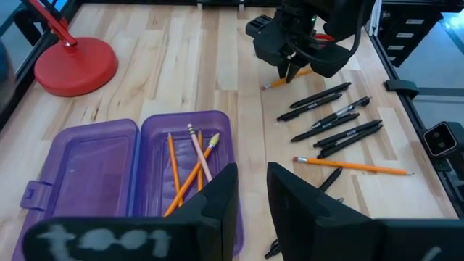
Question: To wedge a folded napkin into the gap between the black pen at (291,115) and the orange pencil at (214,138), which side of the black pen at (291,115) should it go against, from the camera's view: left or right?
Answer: Left.

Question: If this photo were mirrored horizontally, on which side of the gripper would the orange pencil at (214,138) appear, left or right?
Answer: Right.

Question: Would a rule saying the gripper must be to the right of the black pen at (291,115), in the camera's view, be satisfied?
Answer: No.

